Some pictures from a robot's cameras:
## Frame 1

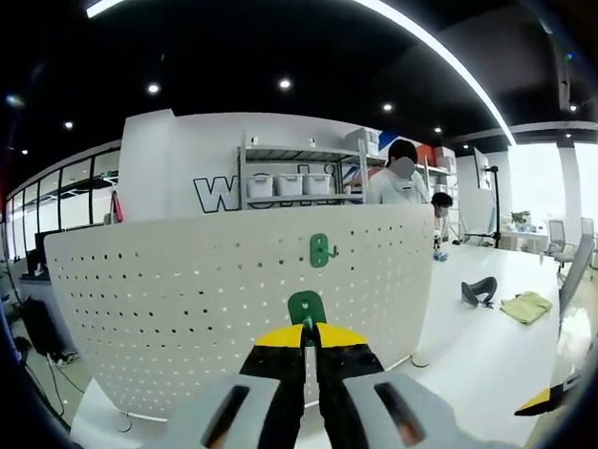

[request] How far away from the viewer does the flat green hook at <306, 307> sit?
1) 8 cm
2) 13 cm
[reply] 2
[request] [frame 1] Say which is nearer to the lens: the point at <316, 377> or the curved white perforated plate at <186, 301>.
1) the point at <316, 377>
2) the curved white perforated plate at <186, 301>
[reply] 2
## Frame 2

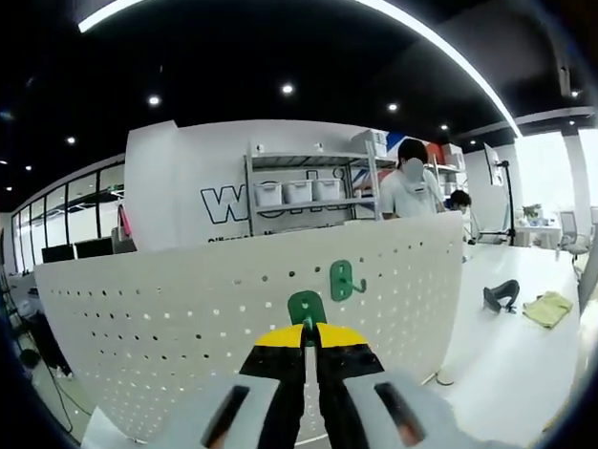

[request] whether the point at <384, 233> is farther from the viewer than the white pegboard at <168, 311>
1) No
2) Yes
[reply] 2
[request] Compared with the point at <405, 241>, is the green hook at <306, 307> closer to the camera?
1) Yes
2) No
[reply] 1
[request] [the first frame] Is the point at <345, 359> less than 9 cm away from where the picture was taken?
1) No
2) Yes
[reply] 2
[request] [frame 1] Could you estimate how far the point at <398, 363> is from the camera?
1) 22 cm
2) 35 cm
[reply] 2
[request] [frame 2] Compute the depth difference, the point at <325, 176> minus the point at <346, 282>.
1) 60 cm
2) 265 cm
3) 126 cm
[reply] 2
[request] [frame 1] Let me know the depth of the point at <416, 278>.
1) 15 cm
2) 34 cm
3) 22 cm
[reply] 2
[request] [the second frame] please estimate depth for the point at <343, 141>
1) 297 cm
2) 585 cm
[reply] 1
